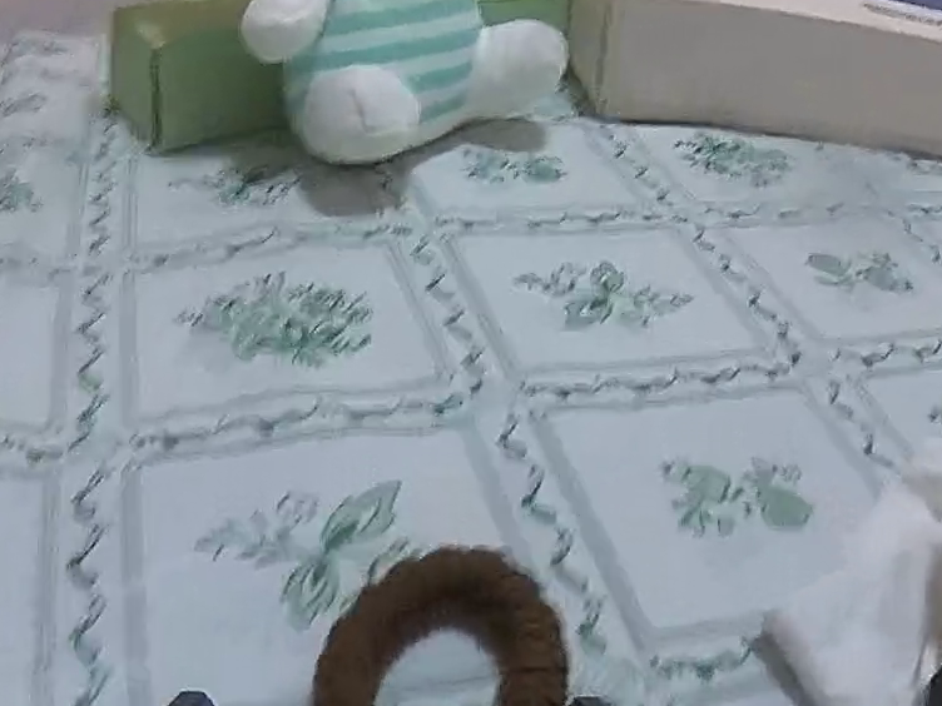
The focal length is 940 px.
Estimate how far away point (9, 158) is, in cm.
32.7
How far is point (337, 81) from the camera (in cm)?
28.5
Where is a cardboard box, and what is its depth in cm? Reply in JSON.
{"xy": [673, 40], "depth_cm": 34.0}
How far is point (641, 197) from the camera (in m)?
0.32
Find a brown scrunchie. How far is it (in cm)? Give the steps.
Location: (465, 588)
Edge pixels: (314, 683), (565, 692)
Apparent size = sqrt((565 - 314)**2 + (692 - 683)**2) = 251 px
Physical size ~ 4.5 cm
Depth = focal length * physical size / apparent size = 940 * 4.5 / 251 = 16.9 cm
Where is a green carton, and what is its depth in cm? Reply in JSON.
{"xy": [186, 74], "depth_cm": 31.6}
